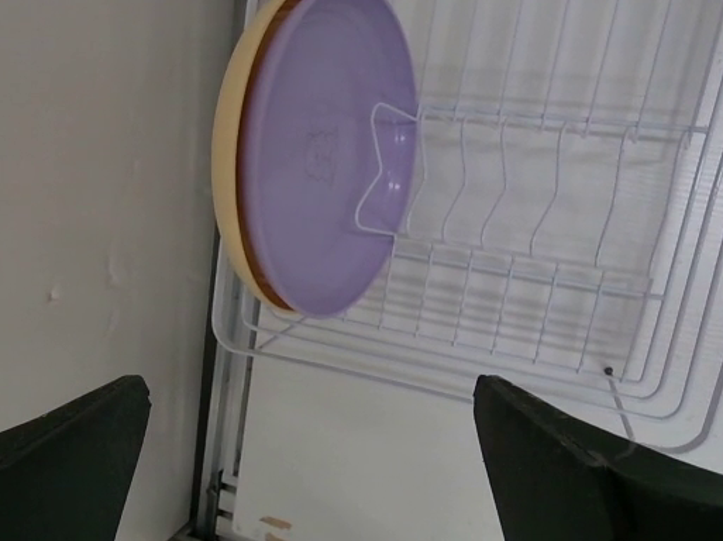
(1) Which direction, left or right, would you tug the tan plate located at <250, 50> to get it farther from the middle of the image?
Solution: left
(2) Would turning the camera right reduce the error in centring the tan plate located at <250, 50>?
Solution: no
